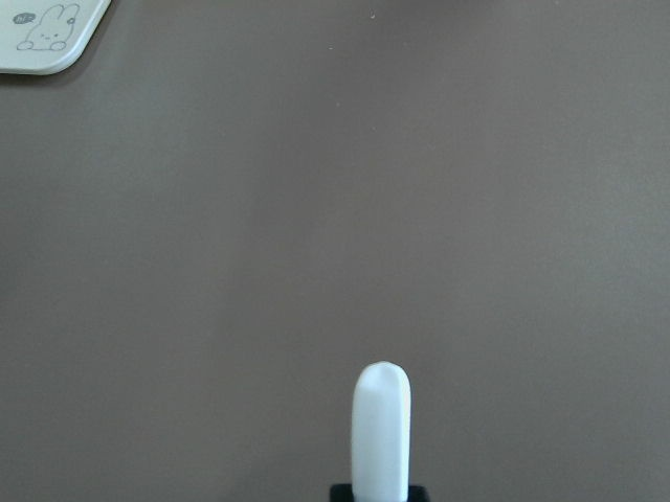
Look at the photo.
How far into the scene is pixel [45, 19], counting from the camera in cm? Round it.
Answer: 49
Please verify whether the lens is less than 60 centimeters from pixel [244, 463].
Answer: Yes
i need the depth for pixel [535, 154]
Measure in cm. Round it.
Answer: 32
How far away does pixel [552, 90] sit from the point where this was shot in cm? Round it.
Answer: 34
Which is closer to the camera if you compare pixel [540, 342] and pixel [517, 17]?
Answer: pixel [540, 342]
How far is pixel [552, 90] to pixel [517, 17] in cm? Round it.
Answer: 8
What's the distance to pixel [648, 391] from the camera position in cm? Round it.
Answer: 25
